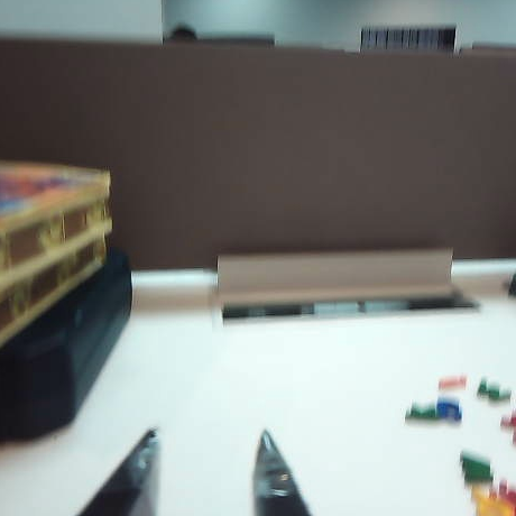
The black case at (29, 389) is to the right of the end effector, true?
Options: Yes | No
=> No
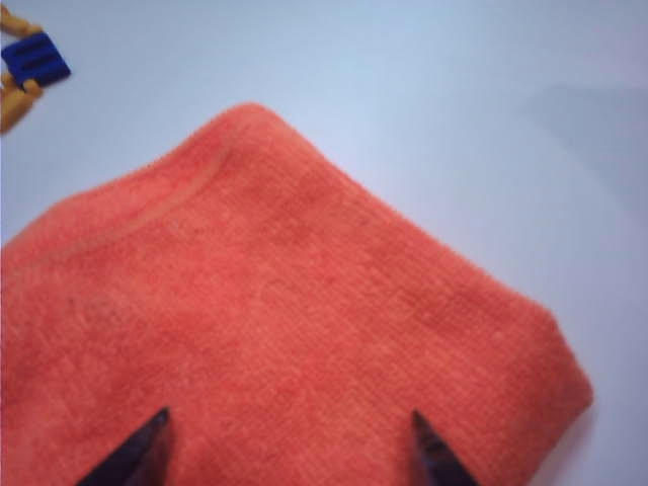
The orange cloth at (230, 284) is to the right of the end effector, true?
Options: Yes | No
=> No
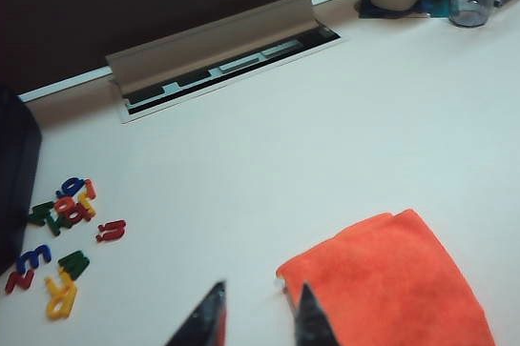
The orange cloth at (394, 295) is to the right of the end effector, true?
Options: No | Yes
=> Yes
